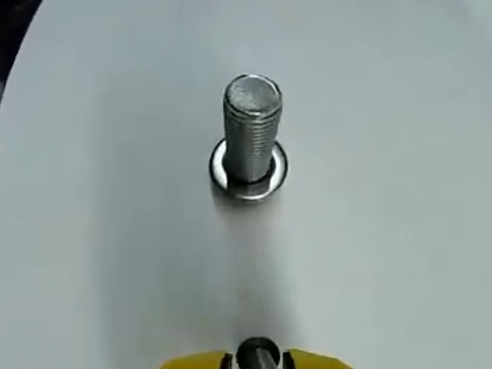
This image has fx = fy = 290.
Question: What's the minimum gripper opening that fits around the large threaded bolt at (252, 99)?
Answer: 1.9 centimeters

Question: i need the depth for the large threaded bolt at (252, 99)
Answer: 8.7 centimeters

